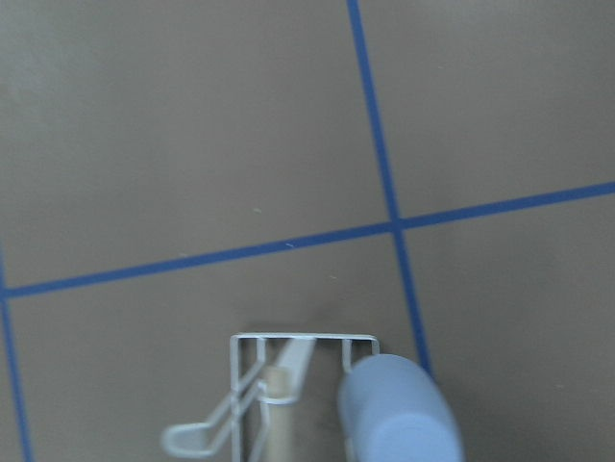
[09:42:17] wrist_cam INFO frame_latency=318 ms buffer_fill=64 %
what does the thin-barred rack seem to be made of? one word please metal
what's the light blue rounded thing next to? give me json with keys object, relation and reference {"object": "light blue rounded thing", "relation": "next to", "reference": "white wire rack"}
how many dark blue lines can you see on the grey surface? three blue lines
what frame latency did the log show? 318 ms
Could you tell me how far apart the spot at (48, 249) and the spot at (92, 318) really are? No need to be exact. approx. 85 mm
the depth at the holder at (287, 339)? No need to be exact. approx. 429 mm
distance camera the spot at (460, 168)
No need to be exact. approx. 415 mm
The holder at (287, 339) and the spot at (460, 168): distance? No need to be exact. approx. 229 mm
